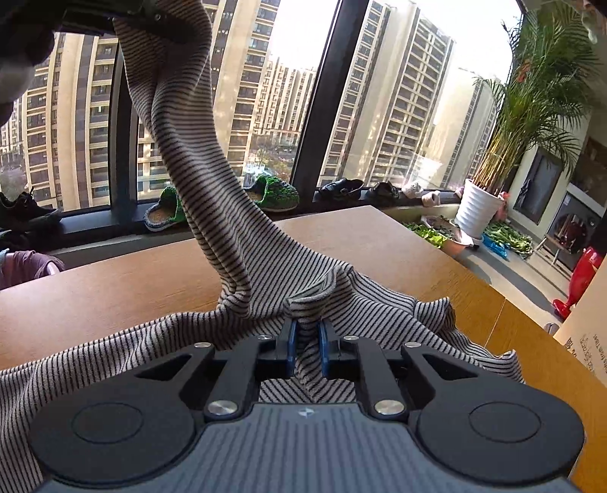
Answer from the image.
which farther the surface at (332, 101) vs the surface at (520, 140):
surface at (520, 140)
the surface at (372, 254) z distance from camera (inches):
12.6
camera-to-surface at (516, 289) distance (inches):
60.0
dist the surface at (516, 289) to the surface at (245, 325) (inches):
78.8
